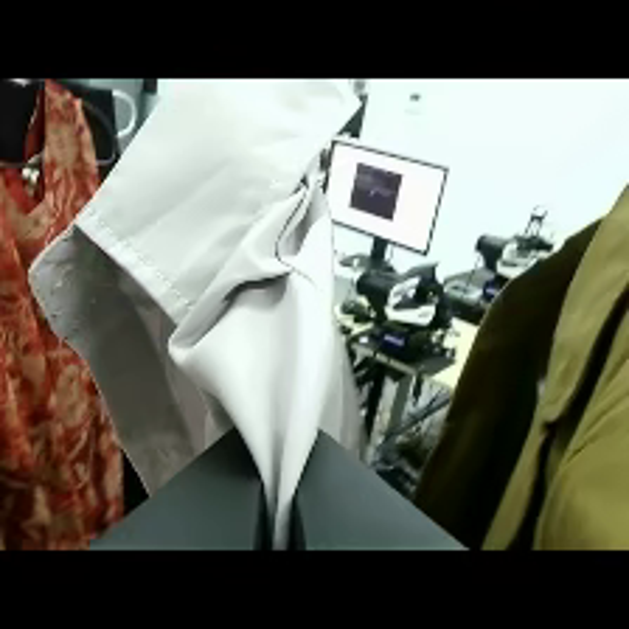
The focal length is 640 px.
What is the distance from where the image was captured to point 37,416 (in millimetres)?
764

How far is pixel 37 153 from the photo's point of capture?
752 millimetres

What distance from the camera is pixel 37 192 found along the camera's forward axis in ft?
2.457

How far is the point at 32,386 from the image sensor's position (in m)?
0.754
